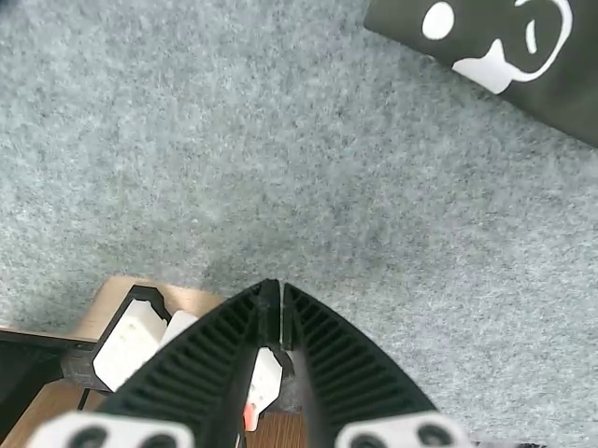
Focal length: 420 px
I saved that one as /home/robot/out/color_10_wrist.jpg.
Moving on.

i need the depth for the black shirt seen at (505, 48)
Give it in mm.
144 millimetres
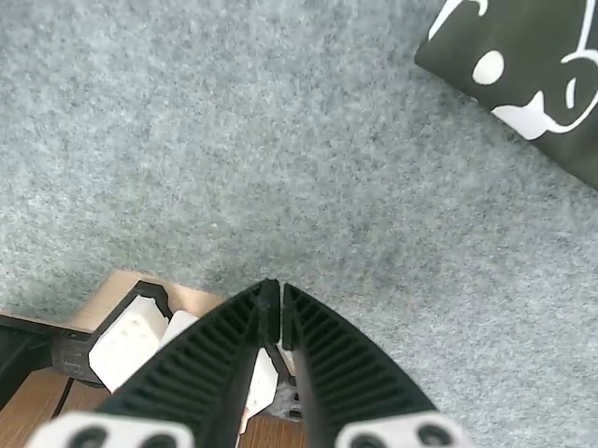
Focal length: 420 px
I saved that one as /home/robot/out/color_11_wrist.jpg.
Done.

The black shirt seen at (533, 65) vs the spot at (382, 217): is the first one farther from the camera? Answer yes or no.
no
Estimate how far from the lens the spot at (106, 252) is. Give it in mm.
225 millimetres
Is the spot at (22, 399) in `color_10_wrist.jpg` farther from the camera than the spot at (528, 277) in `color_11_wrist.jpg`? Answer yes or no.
yes
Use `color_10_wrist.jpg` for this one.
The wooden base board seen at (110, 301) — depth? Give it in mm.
246 millimetres
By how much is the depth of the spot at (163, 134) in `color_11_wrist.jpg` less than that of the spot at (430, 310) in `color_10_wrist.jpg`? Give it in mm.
36 millimetres
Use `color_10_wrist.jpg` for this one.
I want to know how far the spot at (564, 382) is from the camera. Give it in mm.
247 millimetres
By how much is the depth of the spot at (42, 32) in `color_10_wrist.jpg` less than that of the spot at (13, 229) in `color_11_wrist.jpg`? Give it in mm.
52 millimetres
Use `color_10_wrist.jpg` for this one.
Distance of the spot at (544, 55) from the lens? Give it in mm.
146 millimetres
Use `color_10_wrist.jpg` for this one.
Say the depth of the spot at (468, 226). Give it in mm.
199 millimetres
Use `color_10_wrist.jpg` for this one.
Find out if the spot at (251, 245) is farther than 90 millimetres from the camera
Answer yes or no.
yes
